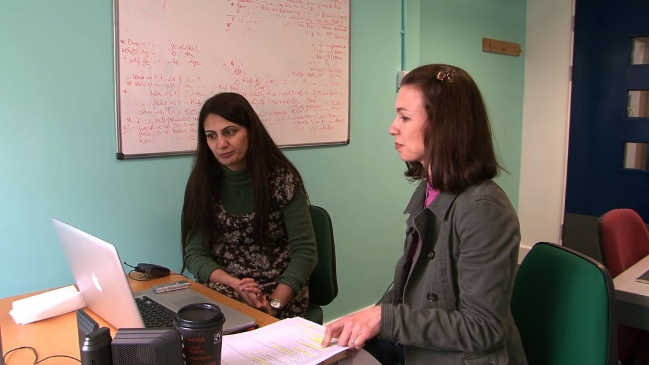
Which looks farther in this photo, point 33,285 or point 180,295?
point 33,285

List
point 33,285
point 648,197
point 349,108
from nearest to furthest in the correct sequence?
1. point 33,285
2. point 349,108
3. point 648,197

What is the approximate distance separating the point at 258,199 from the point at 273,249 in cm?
22

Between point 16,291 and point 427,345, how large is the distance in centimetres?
156

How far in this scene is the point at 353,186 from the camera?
3.00 meters

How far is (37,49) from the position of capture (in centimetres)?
179

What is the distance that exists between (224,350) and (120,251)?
3.81 ft

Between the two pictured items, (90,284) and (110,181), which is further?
(110,181)

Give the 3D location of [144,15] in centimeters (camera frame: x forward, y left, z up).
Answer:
(201, 74, 69)

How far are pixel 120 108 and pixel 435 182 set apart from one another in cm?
139

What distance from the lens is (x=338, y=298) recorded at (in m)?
2.98

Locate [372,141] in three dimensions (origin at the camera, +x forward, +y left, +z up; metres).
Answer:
(3.10, -0.31, 0.26)

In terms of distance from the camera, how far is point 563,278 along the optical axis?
127 centimetres

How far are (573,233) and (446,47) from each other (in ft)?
6.81

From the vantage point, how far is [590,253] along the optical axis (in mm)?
4242

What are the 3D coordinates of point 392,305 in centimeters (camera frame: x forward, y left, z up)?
(112, -16, -28)

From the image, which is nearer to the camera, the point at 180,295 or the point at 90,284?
the point at 90,284

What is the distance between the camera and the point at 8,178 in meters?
1.77

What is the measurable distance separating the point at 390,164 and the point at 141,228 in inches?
66.8

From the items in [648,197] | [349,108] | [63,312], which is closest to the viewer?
[63,312]

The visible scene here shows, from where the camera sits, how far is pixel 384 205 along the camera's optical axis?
3.23 metres

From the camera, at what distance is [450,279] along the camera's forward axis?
1.17 meters

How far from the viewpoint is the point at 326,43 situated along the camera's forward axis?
2721mm
